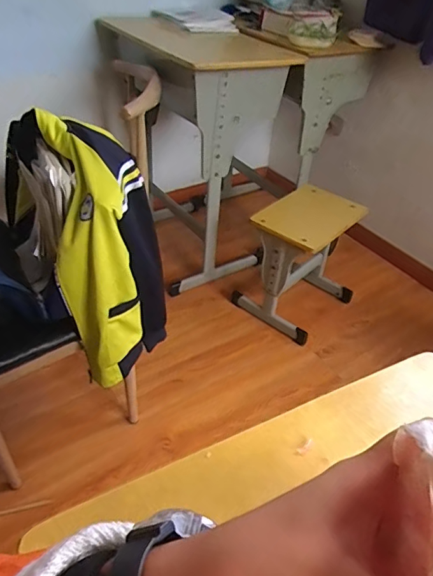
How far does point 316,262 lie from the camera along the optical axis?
1.587 m

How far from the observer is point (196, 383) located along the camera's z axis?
4.496 ft

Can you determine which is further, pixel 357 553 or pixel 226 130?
pixel 226 130

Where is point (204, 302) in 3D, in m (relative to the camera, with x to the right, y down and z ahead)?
(-0.042, 0.053, 1.616)

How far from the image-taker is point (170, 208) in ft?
6.502

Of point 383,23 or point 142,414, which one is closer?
point 142,414

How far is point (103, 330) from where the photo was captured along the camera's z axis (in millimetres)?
879

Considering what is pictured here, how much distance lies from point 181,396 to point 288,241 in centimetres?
54.9

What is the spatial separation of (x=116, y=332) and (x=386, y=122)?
1240 mm

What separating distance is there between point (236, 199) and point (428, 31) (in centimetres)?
97.8

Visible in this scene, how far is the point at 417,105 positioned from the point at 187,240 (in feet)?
3.193

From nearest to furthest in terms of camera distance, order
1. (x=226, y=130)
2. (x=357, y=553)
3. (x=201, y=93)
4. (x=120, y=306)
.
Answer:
1. (x=357, y=553)
2. (x=120, y=306)
3. (x=201, y=93)
4. (x=226, y=130)

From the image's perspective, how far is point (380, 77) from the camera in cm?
151.9

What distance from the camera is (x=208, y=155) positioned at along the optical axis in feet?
4.430

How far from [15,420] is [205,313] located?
0.667m

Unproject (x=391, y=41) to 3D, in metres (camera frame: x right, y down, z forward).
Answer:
(0.548, -0.776, 1.435)

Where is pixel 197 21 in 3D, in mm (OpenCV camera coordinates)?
(-59, -843, 1447)

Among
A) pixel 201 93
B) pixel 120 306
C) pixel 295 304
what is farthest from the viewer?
pixel 295 304

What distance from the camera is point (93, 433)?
1262mm

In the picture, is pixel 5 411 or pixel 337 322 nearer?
pixel 5 411

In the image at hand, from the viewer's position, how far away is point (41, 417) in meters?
1.254

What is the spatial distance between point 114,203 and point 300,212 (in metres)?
0.768

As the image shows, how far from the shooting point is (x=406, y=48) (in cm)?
143.3
